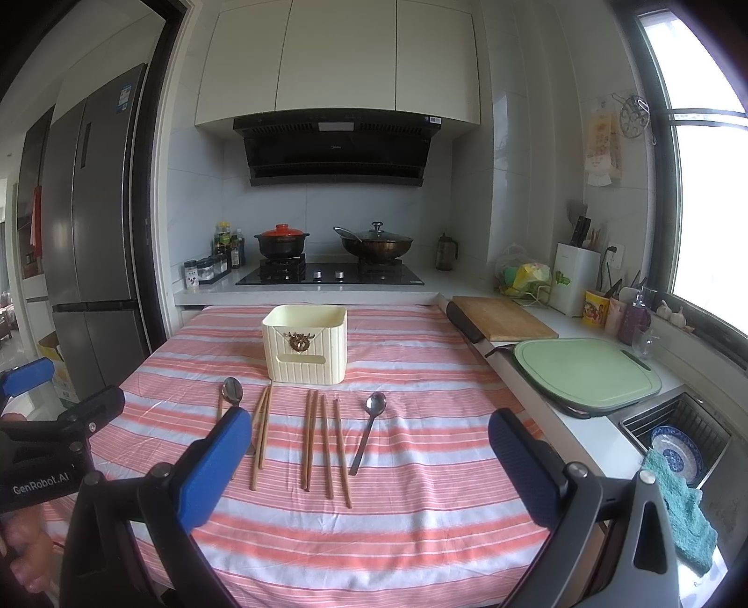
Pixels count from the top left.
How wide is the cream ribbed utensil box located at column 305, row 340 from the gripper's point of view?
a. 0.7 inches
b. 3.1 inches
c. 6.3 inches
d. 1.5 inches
c.
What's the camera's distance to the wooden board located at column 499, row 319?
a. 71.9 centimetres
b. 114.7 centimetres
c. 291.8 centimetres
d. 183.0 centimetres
a.
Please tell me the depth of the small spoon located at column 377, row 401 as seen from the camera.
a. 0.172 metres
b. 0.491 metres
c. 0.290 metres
b.
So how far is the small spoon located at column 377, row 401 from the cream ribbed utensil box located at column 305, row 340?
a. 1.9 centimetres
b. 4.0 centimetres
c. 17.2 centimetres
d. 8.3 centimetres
c.
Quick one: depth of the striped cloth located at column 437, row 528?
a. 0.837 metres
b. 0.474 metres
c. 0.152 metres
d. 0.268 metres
d.
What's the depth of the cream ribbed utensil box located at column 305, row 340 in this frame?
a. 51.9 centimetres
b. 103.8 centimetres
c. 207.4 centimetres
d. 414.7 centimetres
a.
